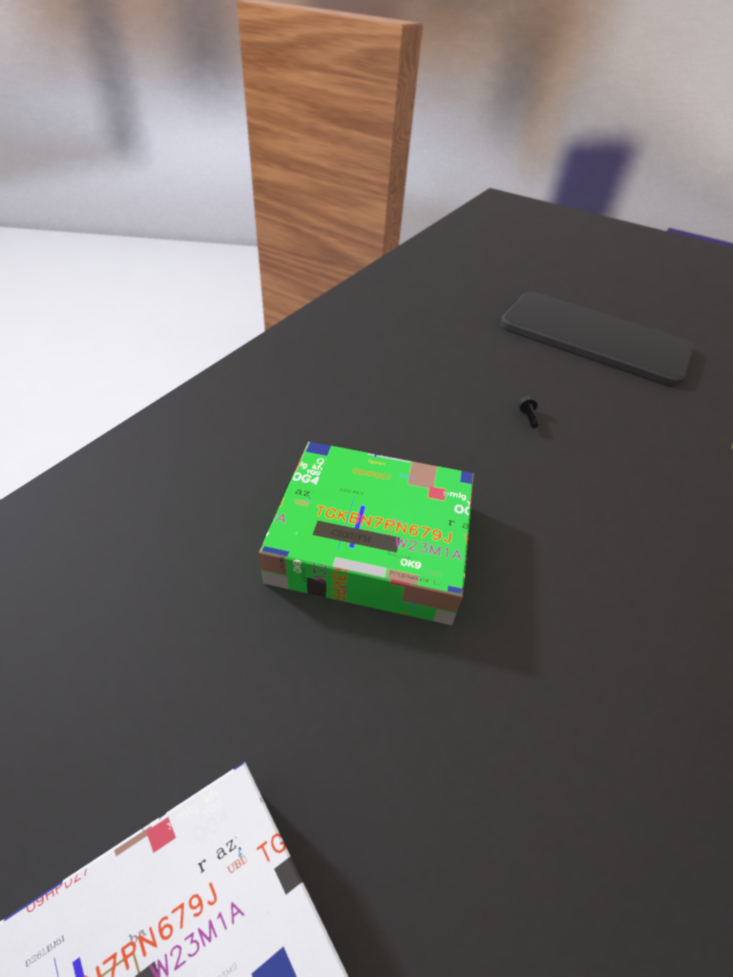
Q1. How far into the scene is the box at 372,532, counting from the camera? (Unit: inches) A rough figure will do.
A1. around 9 in

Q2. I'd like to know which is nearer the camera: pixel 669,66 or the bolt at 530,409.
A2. the bolt at 530,409

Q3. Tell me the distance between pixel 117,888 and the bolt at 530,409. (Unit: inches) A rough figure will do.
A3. around 12 in

